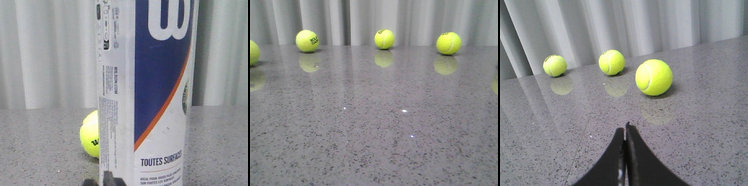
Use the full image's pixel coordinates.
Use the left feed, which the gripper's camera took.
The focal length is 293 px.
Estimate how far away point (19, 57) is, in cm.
64.1
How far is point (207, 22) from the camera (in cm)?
61.2
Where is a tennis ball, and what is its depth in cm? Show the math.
Pixel: (89, 135)
Endpoints: (88, 114), (90, 155)
Apparent size = √((90 − 88)² + (155 − 114)²) = 41 px
Real size ≈ 5.5 cm
Depth = focal length × real size ÷ apparent size = 293 × 5.5 ÷ 41 = 39.3 cm
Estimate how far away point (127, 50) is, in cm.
20.1
